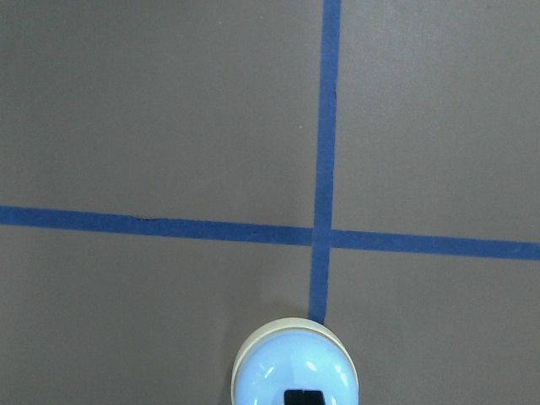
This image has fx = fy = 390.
Query: the depth at the spot at pixel (157, 333)? Use a full sentence.
Result: From where the picture was taken, the spot at pixel (157, 333) is about 20.0 cm away.
Query: Compute the depth of the spot at pixel (168, 301) in camera coordinates. Use a full sentence.
Result: The z-distance from the camera to the spot at pixel (168, 301) is 20.0 cm.
Query: Find the distance between the tape cross located at (321, 234) and the camera. Use a full sentence.
Result: Looking through the camera, the tape cross located at (321, 234) is about 20.2 cm away.
Query: From where this photo was taken, how far away is the spot at pixel (467, 370)? Use a full sentence.
Result: The image puts the spot at pixel (467, 370) at a depth of 20.8 cm.
Query: How far do you reckon the spot at pixel (168, 301) is from the tape cross located at (321, 234)? Use a full sentence.
Result: A straight line from the spot at pixel (168, 301) to the tape cross located at (321, 234) would be 8.6 cm long.
Query: Guess how far the spot at pixel (477, 390) is from the lens. Use a full sentence.
Result: Seen from the camera, the spot at pixel (477, 390) lies at a depth of 20.8 cm.
Query: Depth reading at the spot at pixel (276, 267)? Use a full sentence.
Result: Seen from the camera, the spot at pixel (276, 267) lies at a depth of 20.2 cm.
